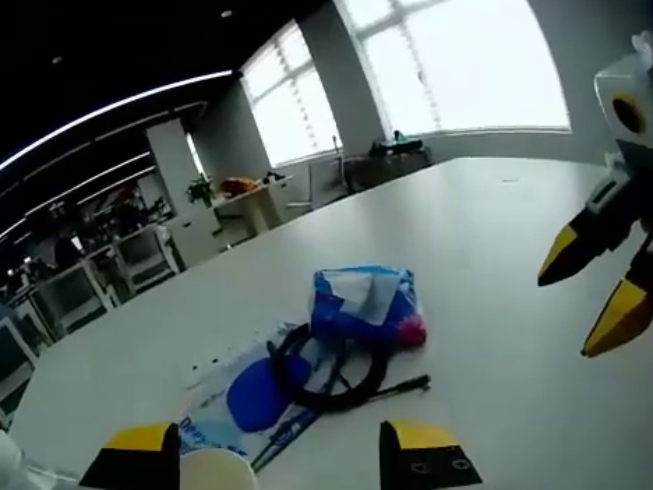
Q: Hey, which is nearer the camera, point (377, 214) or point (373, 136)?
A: point (377, 214)
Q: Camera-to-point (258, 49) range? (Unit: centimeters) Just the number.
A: 400
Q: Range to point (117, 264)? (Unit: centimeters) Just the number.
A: 221
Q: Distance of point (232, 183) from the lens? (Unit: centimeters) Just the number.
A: 337
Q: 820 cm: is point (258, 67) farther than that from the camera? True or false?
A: false
